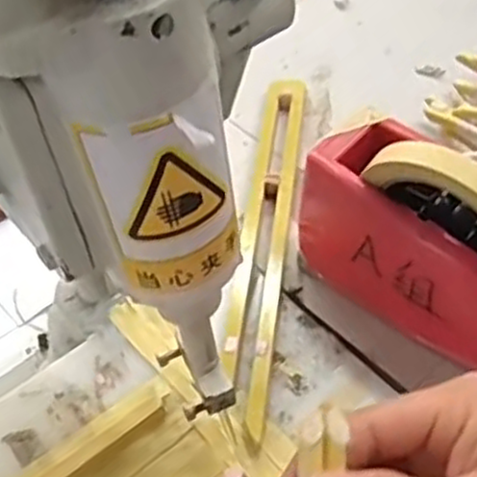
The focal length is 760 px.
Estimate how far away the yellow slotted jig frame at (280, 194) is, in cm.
51.7
